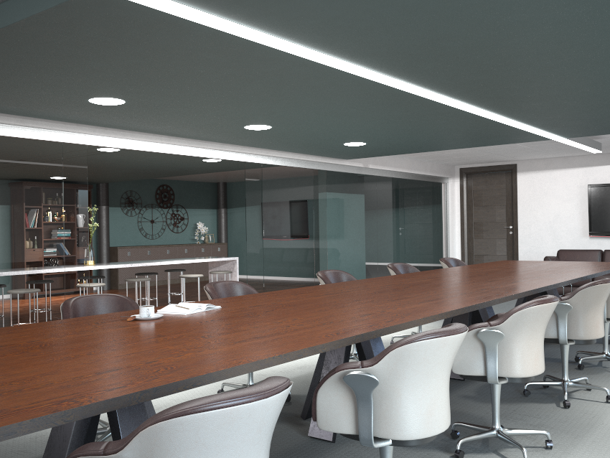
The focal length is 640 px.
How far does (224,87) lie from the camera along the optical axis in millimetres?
4176

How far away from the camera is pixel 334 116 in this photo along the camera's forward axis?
17.4 ft

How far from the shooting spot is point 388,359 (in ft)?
6.74

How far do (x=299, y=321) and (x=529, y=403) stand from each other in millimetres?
1967

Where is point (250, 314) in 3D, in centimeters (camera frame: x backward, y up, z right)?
(-297, -40, -25)

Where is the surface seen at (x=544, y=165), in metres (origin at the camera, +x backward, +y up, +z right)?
(-10.44, 1.05, 3.95)

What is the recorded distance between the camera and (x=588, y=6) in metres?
2.72

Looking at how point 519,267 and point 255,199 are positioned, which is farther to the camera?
point 255,199

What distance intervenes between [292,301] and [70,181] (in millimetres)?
2983

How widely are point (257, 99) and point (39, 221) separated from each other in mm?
2180

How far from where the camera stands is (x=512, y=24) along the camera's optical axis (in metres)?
2.95

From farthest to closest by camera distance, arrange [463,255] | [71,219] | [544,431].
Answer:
[463,255] > [71,219] > [544,431]

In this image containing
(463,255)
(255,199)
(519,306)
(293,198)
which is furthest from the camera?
(463,255)

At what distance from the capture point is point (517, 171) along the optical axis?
10.7m

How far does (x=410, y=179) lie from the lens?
1024 centimetres

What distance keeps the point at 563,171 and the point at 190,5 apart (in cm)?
892

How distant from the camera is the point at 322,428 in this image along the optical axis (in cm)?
219

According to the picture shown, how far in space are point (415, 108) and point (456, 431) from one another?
262 centimetres

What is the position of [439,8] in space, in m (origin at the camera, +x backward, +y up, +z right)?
(-2.72, 0.94, 0.58)

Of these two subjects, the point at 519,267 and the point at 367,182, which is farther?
the point at 367,182

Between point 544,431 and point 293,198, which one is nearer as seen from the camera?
point 544,431

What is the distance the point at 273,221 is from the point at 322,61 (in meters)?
4.24

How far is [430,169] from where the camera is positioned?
10646 mm
